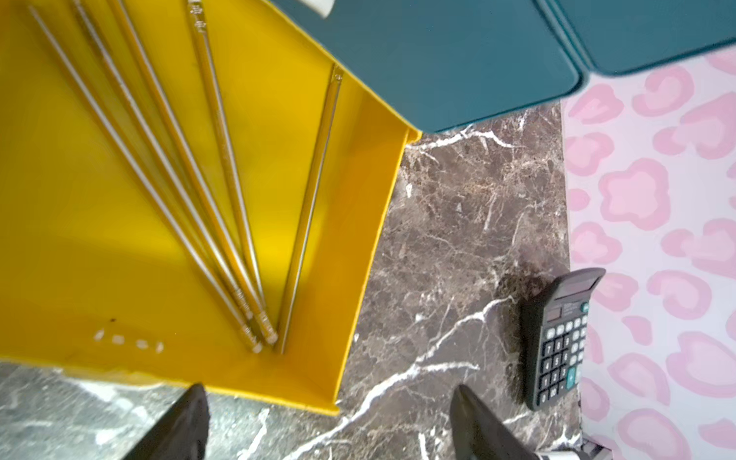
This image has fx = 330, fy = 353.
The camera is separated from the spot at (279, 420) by 8 in.
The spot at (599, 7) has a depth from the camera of 4 in.
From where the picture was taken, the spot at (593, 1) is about 4 in away.
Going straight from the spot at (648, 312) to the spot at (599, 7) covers 21 in.
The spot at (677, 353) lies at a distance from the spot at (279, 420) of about 21 in.
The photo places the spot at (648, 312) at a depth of 20 in.
